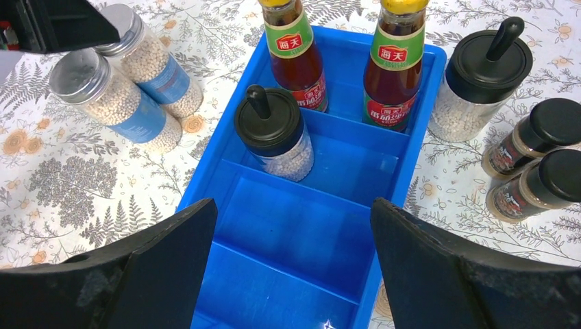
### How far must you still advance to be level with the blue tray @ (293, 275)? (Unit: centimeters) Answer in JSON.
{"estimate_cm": 1.6}

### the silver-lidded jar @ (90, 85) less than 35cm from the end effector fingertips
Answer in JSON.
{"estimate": true}

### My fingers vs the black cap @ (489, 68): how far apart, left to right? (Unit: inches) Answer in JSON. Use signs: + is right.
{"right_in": 6.6}

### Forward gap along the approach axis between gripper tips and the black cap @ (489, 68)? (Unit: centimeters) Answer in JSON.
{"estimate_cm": 14.3}

